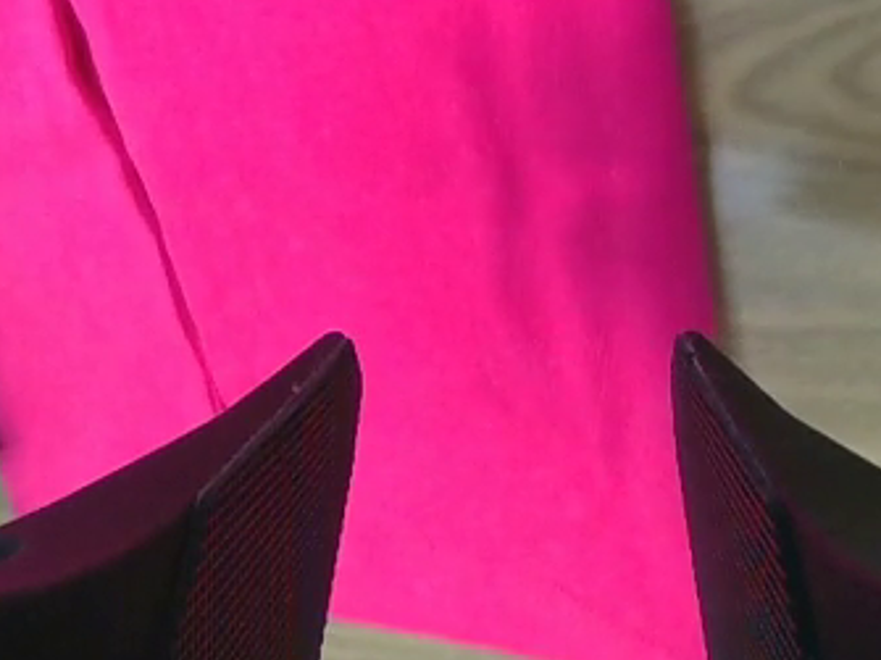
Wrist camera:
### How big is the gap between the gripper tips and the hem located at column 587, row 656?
12.5 cm

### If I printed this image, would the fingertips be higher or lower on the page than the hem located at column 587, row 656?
higher

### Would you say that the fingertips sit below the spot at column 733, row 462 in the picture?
no

